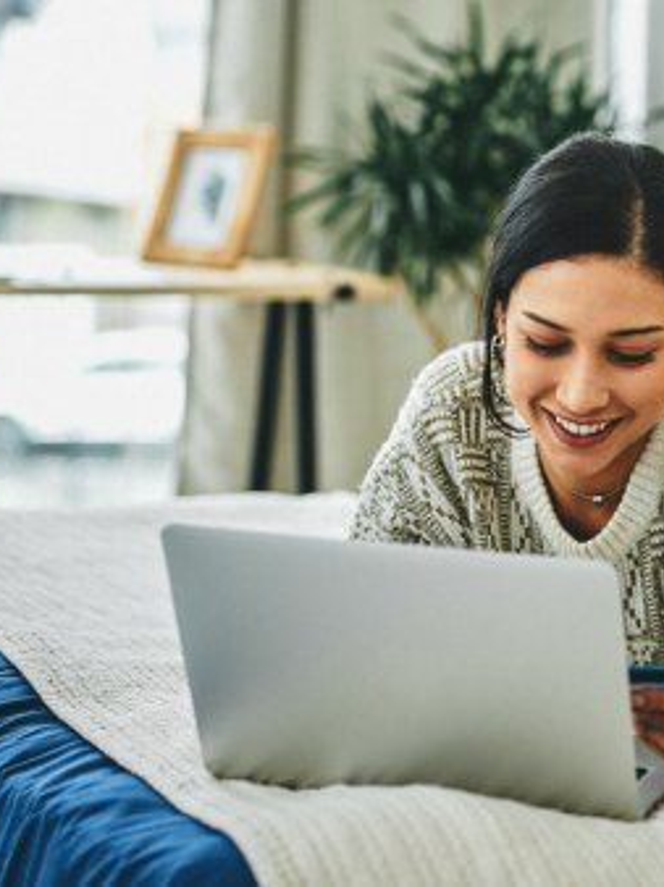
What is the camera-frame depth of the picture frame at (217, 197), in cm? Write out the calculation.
Edges: (235, 127), (193, 266)
Physical size across the line of sight ≈ 32.1 cm
Apparent size = √((235 − 193)² + (266 − 127)²) = 145 px
Focal length ≈ 1780 px
Depth = focal length × physical size ÷ apparent size = 1780 × 32.1 ÷ 145 = 394.1 cm
